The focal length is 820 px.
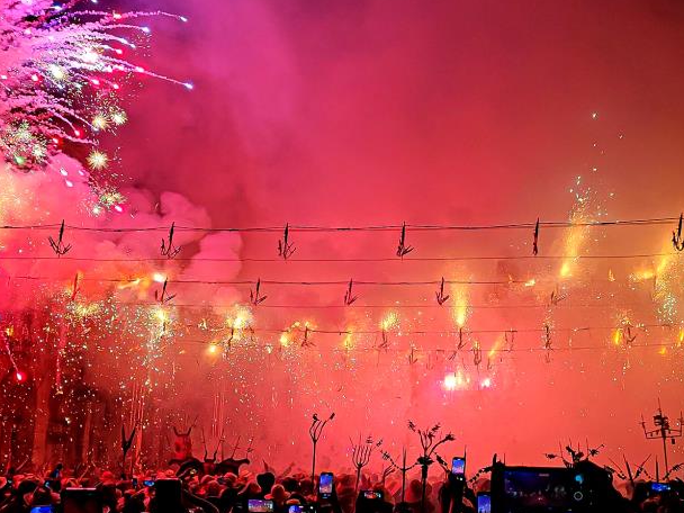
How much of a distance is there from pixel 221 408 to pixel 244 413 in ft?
3.57

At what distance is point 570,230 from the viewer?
3287 centimetres

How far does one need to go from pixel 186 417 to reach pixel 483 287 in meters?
14.0

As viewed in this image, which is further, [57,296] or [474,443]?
[474,443]

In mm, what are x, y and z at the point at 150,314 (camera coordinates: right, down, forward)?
(-7614, 2298, 32660)

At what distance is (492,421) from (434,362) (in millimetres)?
3507

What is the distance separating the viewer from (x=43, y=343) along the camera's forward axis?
27.5m

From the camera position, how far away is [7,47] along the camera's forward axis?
1582 centimetres

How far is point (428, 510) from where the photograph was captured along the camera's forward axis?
575 inches

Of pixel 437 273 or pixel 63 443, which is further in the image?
pixel 437 273

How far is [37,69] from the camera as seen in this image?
52.8 feet

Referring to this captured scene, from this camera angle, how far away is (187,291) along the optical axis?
32.9 metres

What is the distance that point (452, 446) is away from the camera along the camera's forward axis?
1416 inches

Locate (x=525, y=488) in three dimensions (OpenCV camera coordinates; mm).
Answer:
(1306, 1648, 5804)

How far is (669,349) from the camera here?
31059mm

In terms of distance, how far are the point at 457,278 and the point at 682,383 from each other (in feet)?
31.1

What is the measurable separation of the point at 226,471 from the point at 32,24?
12.1m

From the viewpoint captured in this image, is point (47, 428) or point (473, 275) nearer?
point (47, 428)

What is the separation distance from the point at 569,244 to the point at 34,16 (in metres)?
23.7

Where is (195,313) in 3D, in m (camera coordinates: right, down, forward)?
(-6.03, 2.33, 33.76)

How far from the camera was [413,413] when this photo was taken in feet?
122
